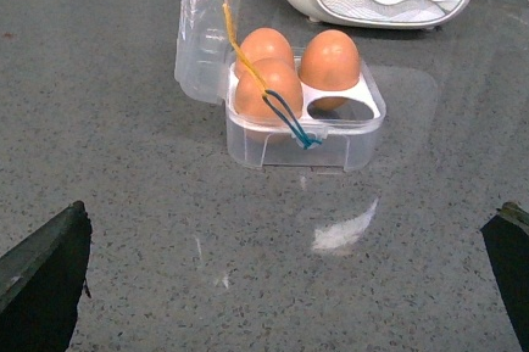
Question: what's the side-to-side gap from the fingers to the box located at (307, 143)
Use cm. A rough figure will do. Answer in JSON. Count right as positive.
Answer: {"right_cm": 3}

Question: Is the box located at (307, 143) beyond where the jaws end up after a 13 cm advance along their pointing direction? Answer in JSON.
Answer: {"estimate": true}

